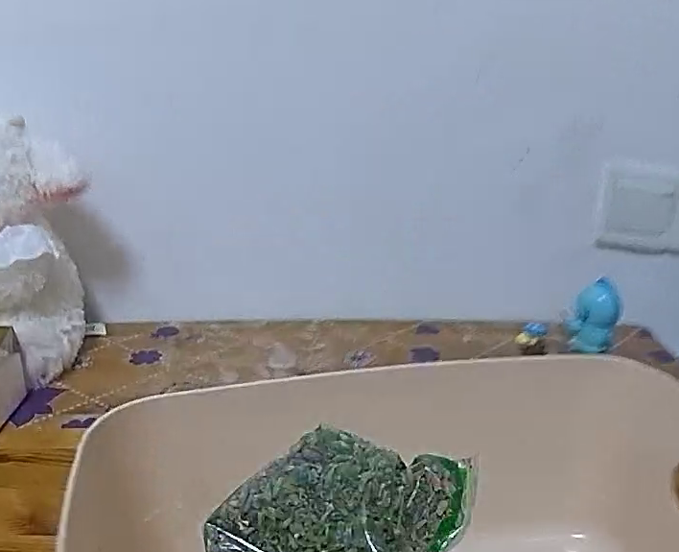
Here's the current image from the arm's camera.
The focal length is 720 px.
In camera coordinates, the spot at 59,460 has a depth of 0.454 m.
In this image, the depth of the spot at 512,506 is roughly 0.377 m.
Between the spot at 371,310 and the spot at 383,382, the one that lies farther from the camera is the spot at 371,310.
